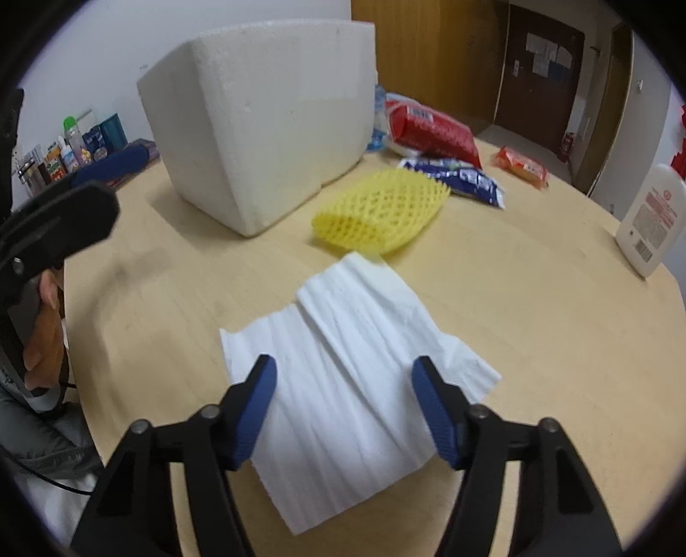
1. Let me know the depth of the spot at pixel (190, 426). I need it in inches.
About 2.5 inches from the camera.
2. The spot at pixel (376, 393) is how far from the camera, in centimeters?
Looks like 11.6 centimeters.
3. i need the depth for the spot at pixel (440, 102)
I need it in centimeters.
That's 125.1 centimeters.
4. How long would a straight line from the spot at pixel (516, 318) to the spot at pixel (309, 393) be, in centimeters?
Best guess: 13.9 centimeters.
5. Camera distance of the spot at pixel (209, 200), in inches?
Maybe 7.7 inches.
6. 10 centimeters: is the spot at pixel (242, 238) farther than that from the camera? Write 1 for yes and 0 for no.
1
